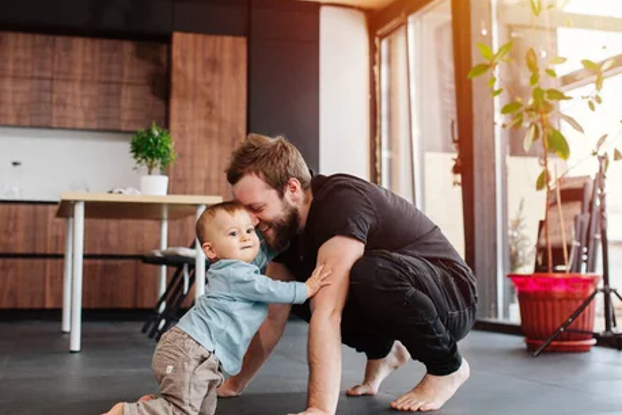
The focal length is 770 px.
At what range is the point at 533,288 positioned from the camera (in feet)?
12.9

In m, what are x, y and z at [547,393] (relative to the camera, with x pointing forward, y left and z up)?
(2.45, -0.74, -0.59)

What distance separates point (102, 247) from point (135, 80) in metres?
1.48

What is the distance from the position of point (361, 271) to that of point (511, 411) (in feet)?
2.02

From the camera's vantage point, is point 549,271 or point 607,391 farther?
point 549,271

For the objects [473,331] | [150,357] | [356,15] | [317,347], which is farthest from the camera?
[356,15]

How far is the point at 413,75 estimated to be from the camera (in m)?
6.48

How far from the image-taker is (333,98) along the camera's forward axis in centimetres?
698

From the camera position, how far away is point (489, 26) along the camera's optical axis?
5445 millimetres

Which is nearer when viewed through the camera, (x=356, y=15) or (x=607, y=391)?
(x=607, y=391)

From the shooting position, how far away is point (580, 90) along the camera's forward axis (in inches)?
186

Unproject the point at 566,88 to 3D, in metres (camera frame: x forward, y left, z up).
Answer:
(4.83, -1.59, 0.74)

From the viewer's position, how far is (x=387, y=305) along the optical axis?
1.92 metres

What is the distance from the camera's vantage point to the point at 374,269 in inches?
74.4

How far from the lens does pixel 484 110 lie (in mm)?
5349

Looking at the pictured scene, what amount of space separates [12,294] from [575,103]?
4393 mm

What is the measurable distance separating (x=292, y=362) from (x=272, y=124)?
12.0 ft

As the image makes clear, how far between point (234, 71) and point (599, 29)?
309 centimetres

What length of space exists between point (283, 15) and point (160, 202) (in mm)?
3506

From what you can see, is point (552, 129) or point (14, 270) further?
point (14, 270)

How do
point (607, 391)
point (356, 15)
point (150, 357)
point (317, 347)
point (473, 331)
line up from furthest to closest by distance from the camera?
point (356, 15)
point (473, 331)
point (150, 357)
point (607, 391)
point (317, 347)

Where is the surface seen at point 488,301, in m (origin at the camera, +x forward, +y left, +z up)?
(5.31, -1.21, -0.64)

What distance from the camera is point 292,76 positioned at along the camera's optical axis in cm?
673
